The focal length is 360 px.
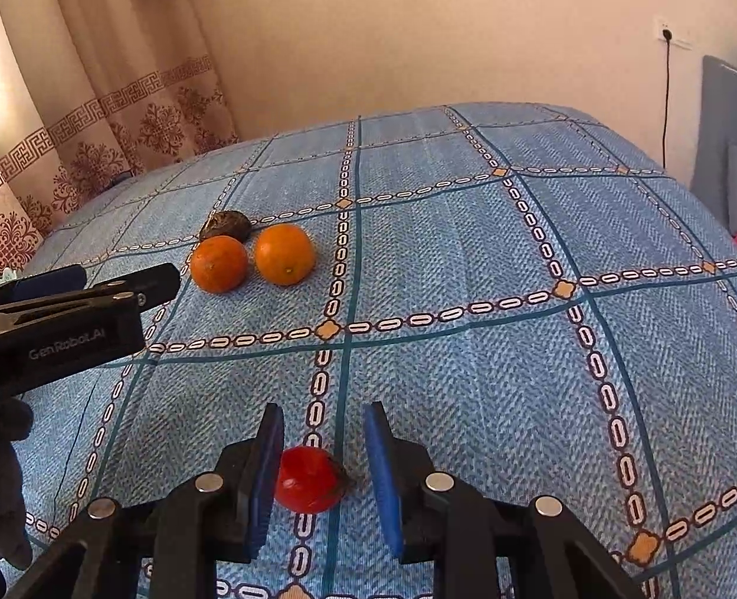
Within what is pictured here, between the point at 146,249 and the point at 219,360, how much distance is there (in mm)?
187

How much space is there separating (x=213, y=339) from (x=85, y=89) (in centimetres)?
67.1

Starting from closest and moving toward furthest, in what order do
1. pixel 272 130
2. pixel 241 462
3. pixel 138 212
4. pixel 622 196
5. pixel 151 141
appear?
pixel 241 462 → pixel 622 196 → pixel 138 212 → pixel 151 141 → pixel 272 130

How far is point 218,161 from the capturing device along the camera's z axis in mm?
445

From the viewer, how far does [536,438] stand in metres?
0.123

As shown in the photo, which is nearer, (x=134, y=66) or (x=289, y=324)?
(x=289, y=324)

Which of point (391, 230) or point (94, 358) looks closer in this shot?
point (94, 358)

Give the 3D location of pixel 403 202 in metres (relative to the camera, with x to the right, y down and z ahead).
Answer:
(0.027, -0.072, 0.266)

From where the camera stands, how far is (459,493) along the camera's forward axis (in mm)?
71

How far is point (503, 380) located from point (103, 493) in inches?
7.83

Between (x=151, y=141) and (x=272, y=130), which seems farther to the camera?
(x=272, y=130)

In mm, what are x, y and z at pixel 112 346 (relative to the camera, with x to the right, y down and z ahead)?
(-84, 14, 97)

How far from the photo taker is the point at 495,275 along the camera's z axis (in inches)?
7.57

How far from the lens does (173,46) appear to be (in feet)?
2.538

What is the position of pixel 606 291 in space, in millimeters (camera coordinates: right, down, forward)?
(125, -6, 161)

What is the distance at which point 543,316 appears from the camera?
0.164 m

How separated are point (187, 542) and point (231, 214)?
25.3cm

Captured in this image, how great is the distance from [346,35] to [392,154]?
31.98 inches

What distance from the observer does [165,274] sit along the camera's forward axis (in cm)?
15.4

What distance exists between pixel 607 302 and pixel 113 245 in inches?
16.63

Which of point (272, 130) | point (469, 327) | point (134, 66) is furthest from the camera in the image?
point (272, 130)

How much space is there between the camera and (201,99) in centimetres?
91.3

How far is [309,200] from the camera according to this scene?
0.292 meters
